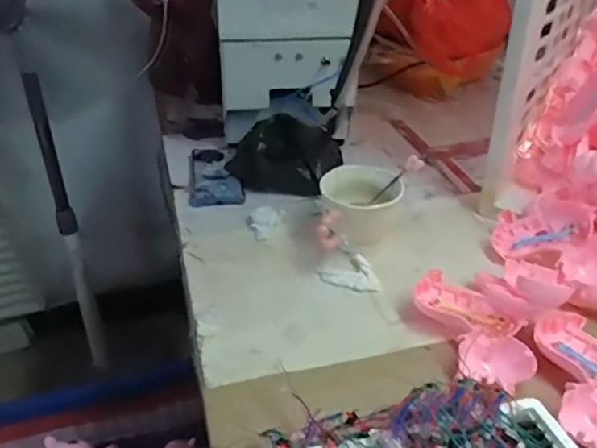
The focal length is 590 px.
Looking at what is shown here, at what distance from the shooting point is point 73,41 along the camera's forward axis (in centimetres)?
107.0

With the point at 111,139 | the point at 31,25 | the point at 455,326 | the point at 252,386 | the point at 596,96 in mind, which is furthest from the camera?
the point at 111,139

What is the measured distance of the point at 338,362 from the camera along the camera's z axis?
0.63 meters

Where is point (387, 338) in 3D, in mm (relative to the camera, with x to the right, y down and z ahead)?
(99, 126, 649)

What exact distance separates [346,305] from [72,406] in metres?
0.55

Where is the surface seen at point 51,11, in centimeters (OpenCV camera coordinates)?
(-43.0, -37.0, 102.7)

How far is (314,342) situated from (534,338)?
0.754ft

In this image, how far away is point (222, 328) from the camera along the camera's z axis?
666 mm

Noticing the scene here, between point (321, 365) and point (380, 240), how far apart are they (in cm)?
22.5

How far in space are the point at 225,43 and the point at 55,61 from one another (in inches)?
15.16

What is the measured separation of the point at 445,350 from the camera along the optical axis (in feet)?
2.05

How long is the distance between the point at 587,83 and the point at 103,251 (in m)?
1.14

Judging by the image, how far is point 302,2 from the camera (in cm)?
90.5

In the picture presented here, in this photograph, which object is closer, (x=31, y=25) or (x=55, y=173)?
(x=31, y=25)

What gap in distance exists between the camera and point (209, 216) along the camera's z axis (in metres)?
0.85

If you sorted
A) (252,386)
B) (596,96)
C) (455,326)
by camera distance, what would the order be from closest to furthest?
(252,386), (455,326), (596,96)

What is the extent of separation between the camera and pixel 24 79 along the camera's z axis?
3.539 feet

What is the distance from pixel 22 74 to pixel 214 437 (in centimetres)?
83.1

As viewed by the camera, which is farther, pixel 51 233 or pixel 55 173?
pixel 51 233

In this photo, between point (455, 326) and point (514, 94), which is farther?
point (514, 94)

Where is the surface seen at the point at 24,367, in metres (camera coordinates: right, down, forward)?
(-0.833, 0.437, 1.790)

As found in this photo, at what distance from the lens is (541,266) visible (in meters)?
0.71

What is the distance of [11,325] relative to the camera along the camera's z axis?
5.410 ft
